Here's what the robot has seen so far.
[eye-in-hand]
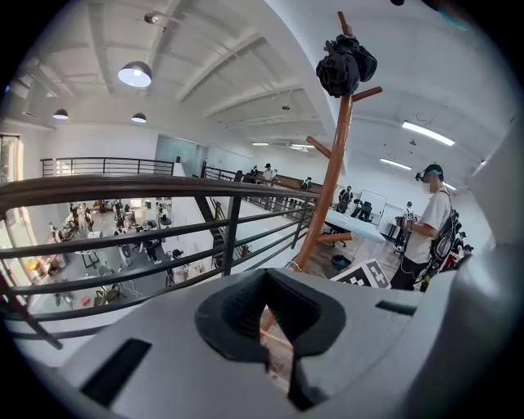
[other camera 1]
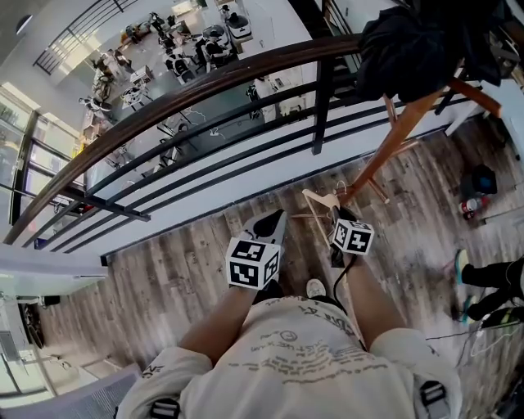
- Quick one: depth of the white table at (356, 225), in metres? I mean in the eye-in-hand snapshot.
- 1.5 metres
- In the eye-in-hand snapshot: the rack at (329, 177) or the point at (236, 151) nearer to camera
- the rack at (329, 177)
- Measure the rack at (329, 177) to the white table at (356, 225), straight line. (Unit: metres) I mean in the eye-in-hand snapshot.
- 1.8 metres
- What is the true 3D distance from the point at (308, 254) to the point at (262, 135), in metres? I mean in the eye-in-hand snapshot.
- 6.8 metres
